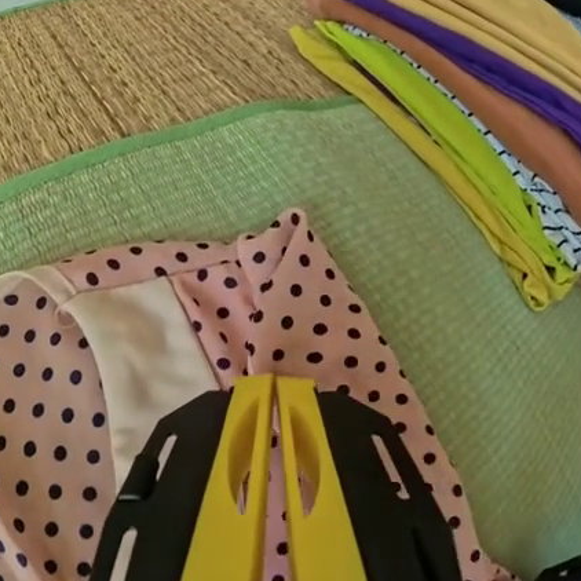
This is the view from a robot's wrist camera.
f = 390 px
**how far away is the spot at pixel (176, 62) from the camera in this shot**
0.297 metres

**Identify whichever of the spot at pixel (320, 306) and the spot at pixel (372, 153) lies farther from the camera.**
the spot at pixel (372, 153)

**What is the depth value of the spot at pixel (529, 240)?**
0.299 metres

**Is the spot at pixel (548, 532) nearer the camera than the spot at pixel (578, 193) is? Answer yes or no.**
yes

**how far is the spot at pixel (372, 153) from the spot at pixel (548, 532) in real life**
0.324 metres

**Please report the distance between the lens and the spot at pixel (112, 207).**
0.211 metres

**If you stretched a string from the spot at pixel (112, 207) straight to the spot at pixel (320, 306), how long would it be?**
0.131 metres

